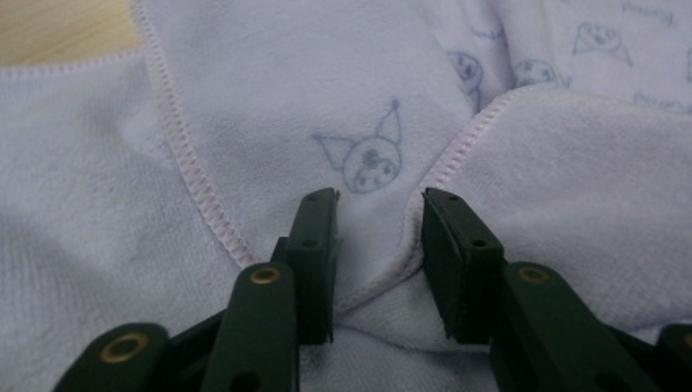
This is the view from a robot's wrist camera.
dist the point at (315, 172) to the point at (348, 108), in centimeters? I get 2.7 centimeters.
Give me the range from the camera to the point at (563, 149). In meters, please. That's 0.121 meters.
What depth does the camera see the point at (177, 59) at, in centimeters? Depth: 13.1 centimeters.
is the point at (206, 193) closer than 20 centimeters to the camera yes
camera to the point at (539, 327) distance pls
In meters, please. Around 0.056 meters.
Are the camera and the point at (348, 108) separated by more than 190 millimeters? no
